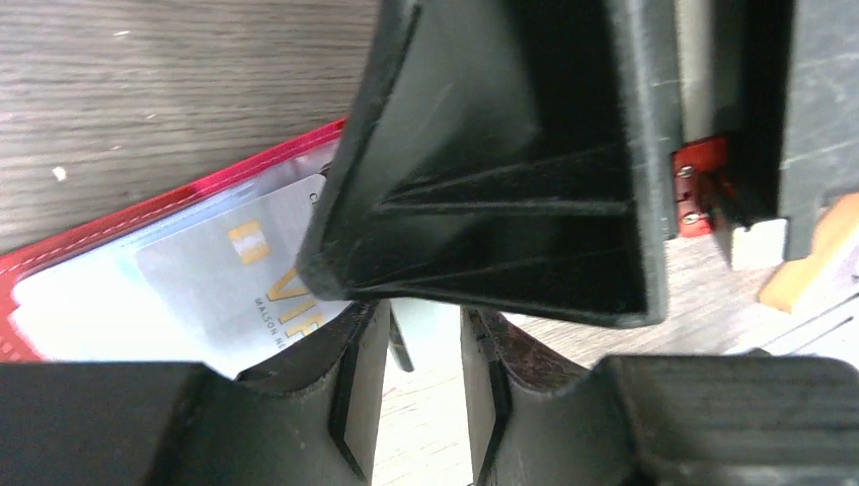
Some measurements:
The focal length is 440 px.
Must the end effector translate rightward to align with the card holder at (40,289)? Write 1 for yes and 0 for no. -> 0
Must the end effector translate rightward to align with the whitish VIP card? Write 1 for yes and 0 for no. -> 0
